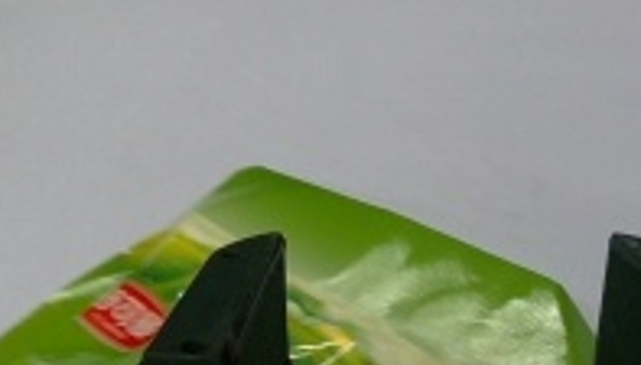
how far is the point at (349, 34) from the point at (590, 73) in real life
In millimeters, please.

Close to 100 mm.

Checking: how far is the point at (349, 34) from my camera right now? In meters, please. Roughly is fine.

0.30 m from the camera.

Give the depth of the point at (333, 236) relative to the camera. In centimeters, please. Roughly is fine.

That's 21 cm.

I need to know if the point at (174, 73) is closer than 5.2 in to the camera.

Nope

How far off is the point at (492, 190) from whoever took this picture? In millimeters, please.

221 mm or so.

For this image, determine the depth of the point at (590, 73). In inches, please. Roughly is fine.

About 10 in.

